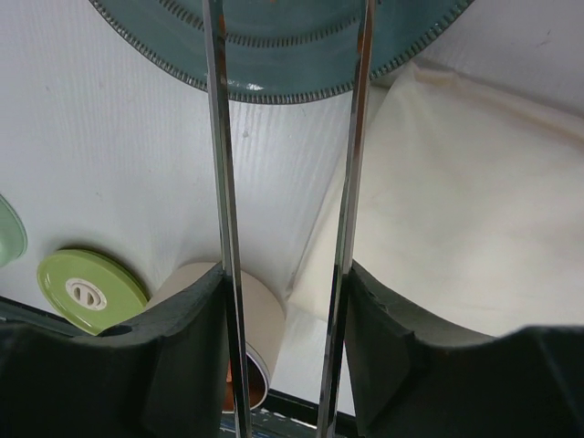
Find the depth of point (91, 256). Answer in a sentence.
As far as I can tell, point (91, 256) is 31 centimetres from the camera.

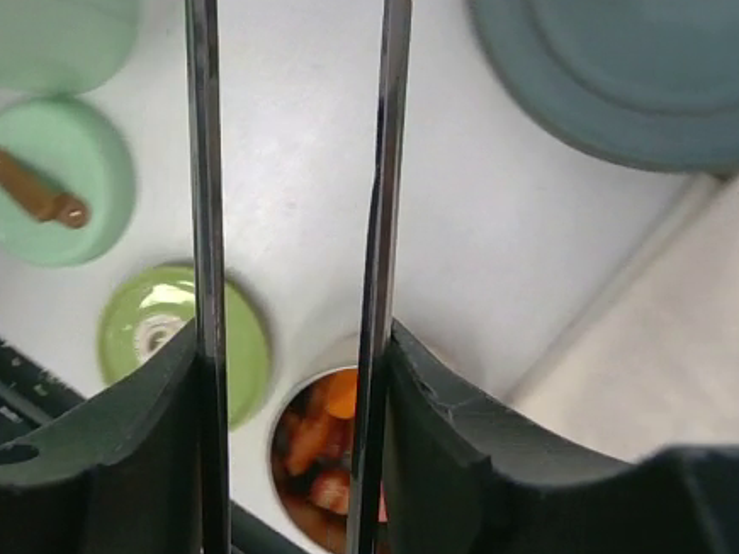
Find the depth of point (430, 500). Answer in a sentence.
As far as I can tell, point (430, 500) is 8 centimetres from the camera.

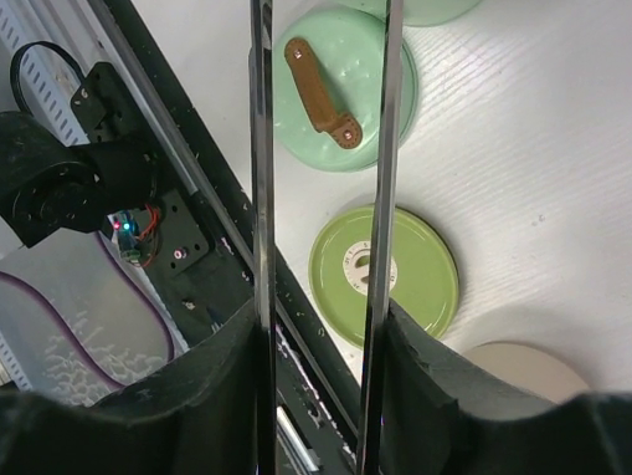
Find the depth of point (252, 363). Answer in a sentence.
As far as I can tell, point (252, 363) is 11 centimetres from the camera.

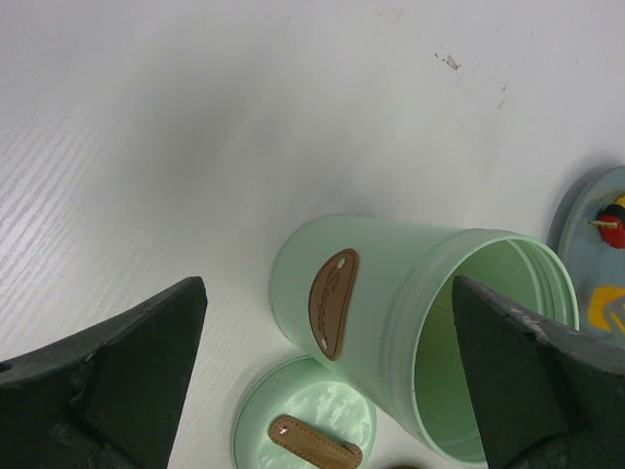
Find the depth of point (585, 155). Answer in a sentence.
As far as I can tell, point (585, 155) is 43 centimetres from the camera.

